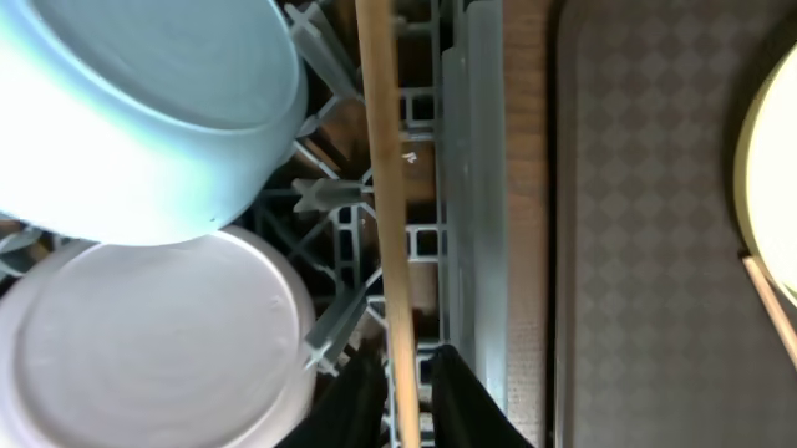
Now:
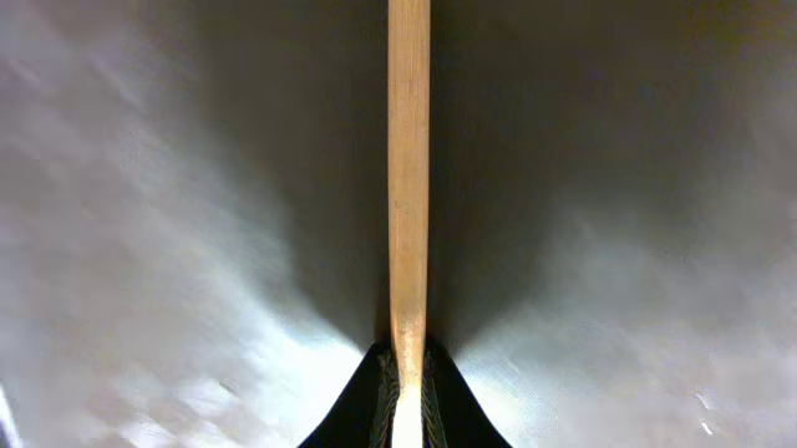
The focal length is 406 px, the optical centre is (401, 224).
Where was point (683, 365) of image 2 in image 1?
out of view
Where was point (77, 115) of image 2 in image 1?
[634, 371]
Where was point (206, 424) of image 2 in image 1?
out of view
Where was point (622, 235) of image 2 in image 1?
out of view
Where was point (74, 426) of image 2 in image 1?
out of view
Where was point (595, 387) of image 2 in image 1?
out of view
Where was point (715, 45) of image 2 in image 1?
out of view
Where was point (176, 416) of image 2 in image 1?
out of view
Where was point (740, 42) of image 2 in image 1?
out of view
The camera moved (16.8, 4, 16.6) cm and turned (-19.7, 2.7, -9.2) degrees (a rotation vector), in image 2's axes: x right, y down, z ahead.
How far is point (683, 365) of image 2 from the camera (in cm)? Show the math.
In image 1: out of view, so can't triangulate
Estimated depth ≈ 9.2 cm
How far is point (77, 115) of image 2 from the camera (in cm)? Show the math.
In image 1: (634, 371)
Lens distortion: small
With the camera's turn undone = (634, 371) rotated by (19.7, -2.7, 9.2) degrees = (581, 254)
Disparity in x = 581 − 77 = 504 px
Pixels from centre = 581 − 401 = 180 px
Depth = (focal length × move right − pixels from centre × move ahead) / disparity = (406 × 16.8 − 180 × 16.6) / 504 = (6820.8 − 2988) / 504 = 3832.8 / 504 = 7.6 cm
